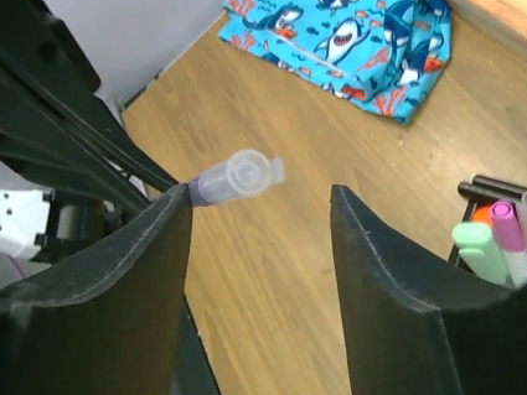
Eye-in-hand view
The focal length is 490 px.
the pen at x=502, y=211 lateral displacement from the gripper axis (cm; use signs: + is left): -11.9
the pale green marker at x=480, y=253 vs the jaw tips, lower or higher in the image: lower
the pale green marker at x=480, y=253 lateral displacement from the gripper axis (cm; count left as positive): -11.5
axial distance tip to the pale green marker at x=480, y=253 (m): 0.038
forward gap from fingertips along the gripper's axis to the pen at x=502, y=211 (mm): 46
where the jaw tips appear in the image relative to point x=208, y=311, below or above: above
